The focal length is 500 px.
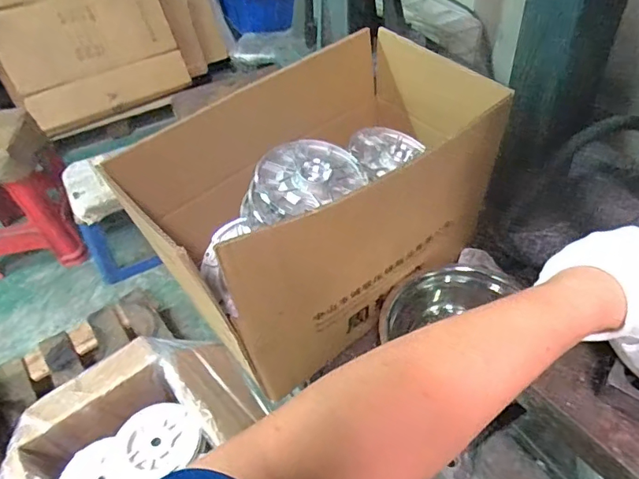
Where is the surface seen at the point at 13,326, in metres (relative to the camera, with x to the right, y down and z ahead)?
(-1.029, 0.293, 1.726)

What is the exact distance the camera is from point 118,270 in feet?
5.789

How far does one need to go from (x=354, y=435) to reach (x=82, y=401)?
745mm

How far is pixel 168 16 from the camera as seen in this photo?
7.215ft

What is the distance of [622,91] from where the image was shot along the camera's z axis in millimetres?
1080

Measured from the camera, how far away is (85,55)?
89.90 inches

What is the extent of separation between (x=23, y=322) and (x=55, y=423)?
3.407ft

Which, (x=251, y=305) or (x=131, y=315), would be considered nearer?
(x=251, y=305)

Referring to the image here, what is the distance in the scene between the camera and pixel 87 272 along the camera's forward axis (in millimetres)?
1758

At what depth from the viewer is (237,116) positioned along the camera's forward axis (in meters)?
0.760

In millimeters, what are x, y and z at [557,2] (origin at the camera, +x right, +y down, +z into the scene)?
(328, -326, 672)

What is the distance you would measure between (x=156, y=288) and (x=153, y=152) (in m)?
1.214

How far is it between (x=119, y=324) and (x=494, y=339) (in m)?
1.414

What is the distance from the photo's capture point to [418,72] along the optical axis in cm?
73.2

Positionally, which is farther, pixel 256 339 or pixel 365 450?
pixel 256 339

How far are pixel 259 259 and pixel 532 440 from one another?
388 mm

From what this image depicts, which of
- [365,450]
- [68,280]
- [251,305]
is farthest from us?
[68,280]

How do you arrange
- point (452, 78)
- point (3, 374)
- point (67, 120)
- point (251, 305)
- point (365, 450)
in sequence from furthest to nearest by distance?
point (67, 120)
point (3, 374)
point (452, 78)
point (251, 305)
point (365, 450)

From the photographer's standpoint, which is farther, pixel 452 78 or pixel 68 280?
pixel 68 280

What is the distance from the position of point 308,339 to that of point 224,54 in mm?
2080

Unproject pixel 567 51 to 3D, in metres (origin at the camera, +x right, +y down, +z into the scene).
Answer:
(0.356, -0.269, 0.697)

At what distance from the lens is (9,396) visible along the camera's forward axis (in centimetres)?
140.2

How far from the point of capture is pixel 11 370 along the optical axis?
143.3 centimetres
